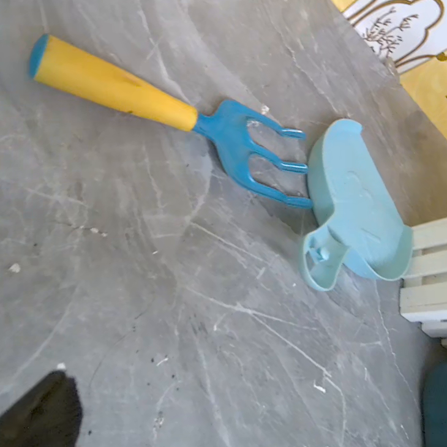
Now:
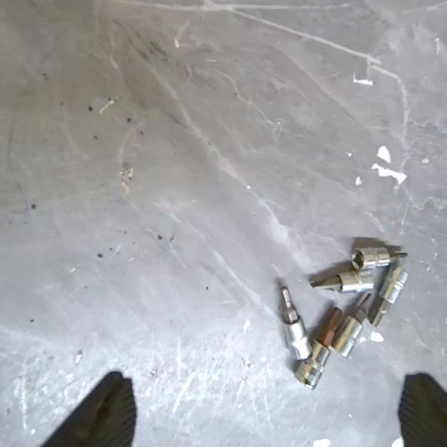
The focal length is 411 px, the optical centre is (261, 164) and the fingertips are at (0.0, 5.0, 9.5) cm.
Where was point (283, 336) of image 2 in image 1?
out of view
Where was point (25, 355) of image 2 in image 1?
out of view
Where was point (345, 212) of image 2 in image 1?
out of view
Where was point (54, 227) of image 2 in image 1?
out of view
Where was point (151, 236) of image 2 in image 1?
out of view
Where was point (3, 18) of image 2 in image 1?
[125, 283]
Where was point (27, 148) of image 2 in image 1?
[104, 380]
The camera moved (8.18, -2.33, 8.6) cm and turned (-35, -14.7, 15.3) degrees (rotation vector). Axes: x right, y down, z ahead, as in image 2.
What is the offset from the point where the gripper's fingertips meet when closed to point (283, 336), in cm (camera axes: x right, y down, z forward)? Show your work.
In image 1: out of view, so can't triangulate
Estimated depth ~ 20.7 cm
Right of the camera ~ 1.1 cm
Down from the camera ~ 8.1 cm
From the fingertips = (right, down, depth) - fingertips = (1.1, 8.1, 20.7) - (0.0, 5.0, 9.5) = (1.1, 3.1, 11.2) cm
Would closing now pinch that exact spot? no
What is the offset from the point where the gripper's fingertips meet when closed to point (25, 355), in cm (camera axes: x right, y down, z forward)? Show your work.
In image 1: out of view, so can't triangulate
Estimated depth ~ 16.2 cm
Right of the camera ~ -9.3 cm
Down from the camera ~ 7.1 cm
From the fingertips = (right, down, depth) - fingertips = (-9.3, 7.1, 16.2) - (0.0, 5.0, 9.5) = (-9.3, 2.1, 6.7) cm
Would closing now pinch that exact spot? no
